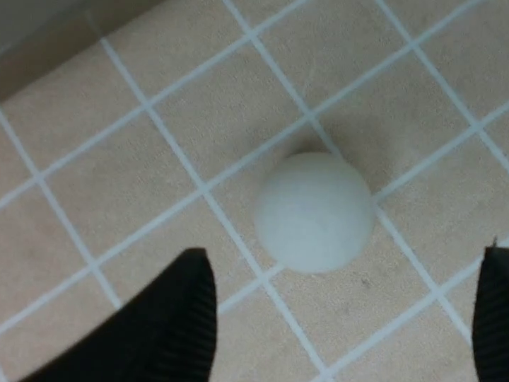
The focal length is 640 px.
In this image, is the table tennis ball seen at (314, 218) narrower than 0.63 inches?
no
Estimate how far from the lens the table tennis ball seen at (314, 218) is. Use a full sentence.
The table tennis ball seen at (314, 218) is at a depth of 19.2 centimetres.
